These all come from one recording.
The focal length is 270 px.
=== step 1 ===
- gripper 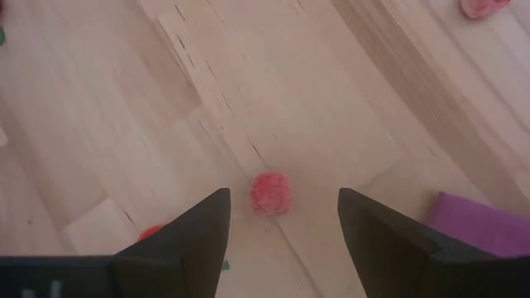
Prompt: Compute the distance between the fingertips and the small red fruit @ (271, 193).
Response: 0.068 m

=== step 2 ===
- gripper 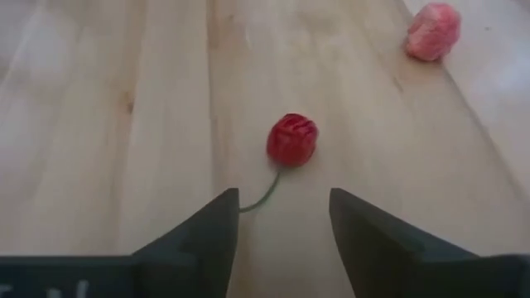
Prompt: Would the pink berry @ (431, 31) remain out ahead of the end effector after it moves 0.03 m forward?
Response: yes

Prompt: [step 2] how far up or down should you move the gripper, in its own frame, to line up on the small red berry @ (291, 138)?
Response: up 0.017 m

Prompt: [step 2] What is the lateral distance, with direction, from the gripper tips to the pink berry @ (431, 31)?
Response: right 0.082 m

